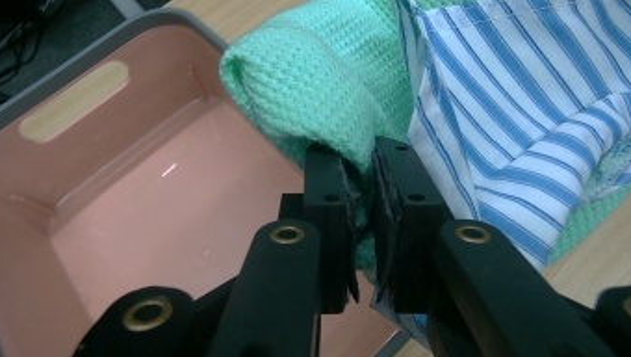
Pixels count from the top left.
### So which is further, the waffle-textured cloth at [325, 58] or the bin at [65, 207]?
the bin

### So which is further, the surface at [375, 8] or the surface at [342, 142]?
the surface at [375, 8]

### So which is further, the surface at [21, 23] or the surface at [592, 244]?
the surface at [21, 23]

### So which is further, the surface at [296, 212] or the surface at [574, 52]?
the surface at [574, 52]

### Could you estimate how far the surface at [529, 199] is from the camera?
around 94 mm

